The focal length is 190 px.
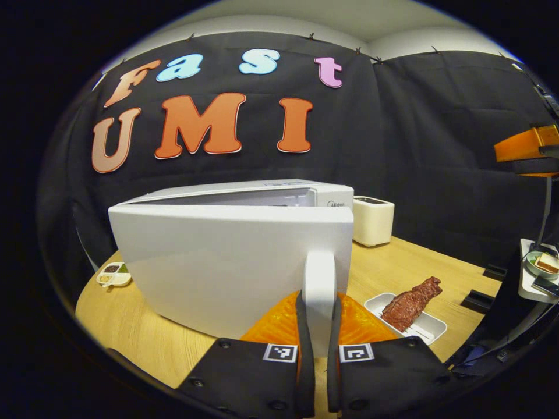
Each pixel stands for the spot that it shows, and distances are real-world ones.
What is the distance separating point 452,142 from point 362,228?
0.73m

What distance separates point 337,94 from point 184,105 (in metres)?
0.78

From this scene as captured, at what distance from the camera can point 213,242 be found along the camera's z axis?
13.8 cm

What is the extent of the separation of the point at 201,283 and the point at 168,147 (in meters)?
0.71

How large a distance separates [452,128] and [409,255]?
0.80 meters

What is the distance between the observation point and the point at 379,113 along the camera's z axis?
0.91m

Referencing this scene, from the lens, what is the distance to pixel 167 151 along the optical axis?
2.052 feet

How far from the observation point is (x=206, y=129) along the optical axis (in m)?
0.66

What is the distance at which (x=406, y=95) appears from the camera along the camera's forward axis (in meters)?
0.73

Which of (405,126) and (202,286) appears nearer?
(202,286)

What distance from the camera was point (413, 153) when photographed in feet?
2.62

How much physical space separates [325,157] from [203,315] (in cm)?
86.9

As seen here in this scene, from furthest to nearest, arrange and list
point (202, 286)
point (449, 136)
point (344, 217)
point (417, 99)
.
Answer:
point (417, 99)
point (449, 136)
point (202, 286)
point (344, 217)

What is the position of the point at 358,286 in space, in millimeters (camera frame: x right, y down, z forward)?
(169, 195, 355)

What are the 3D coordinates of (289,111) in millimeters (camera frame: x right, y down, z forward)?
(26, -515, 756)

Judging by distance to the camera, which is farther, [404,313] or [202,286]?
[404,313]

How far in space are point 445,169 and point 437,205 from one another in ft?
0.73

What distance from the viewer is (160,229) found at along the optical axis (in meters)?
0.14

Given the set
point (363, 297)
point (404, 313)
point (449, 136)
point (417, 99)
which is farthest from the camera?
point (417, 99)

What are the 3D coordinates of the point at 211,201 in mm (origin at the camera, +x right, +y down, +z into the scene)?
(-98, -13, 253)

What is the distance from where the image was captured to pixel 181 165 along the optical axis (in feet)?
2.17

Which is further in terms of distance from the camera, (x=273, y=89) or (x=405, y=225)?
(x=405, y=225)

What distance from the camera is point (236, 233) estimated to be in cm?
13.3
